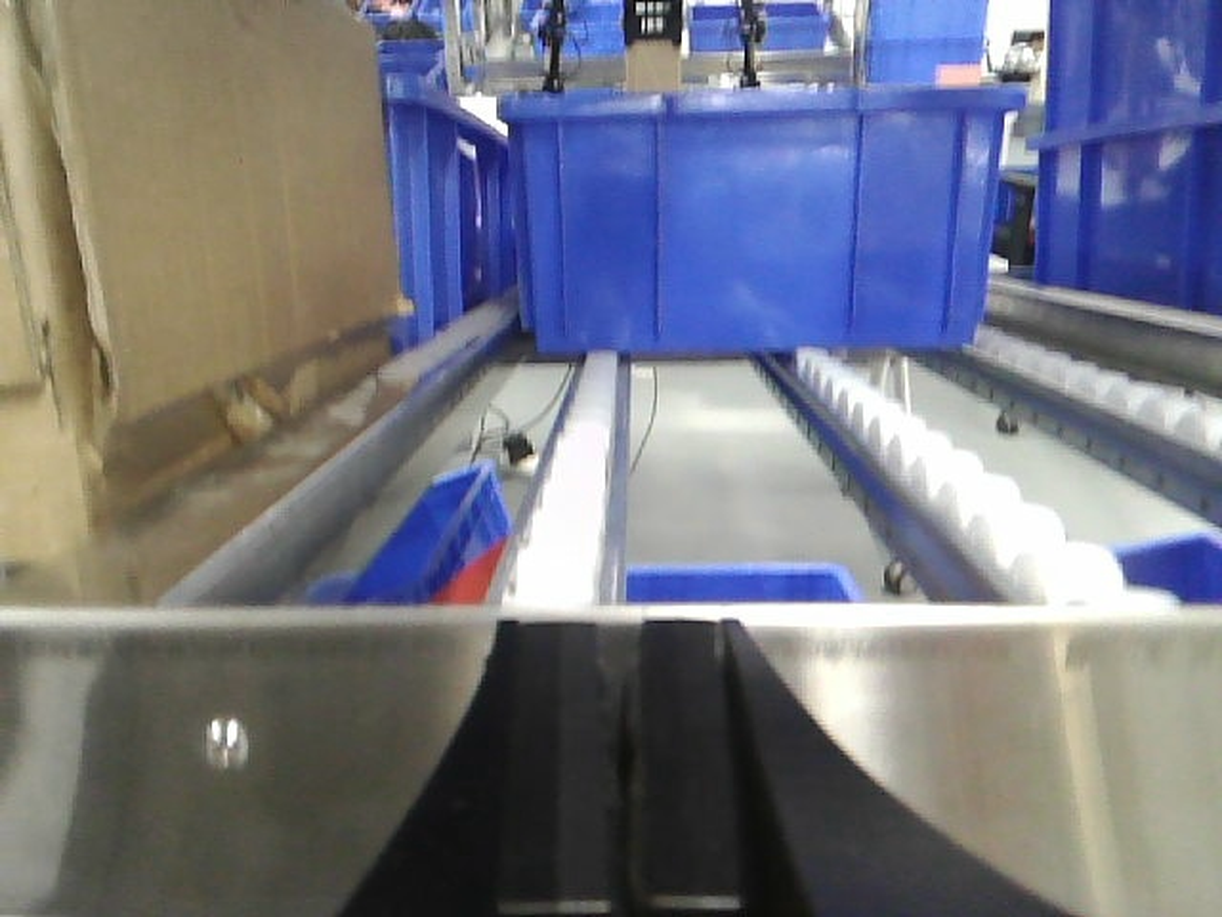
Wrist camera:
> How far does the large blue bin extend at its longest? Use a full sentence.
The maximum extent of the large blue bin is roughly 33.9 centimeters.
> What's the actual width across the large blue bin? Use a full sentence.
For the large blue bin, the width is 17.7 centimeters.
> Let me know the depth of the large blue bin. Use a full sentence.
The camera sees the large blue bin at a depth of 66.1 centimeters.
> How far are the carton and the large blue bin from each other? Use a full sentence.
Measured in 3D, the distance from the carton to the large blue bin is 42.5 centimeters.
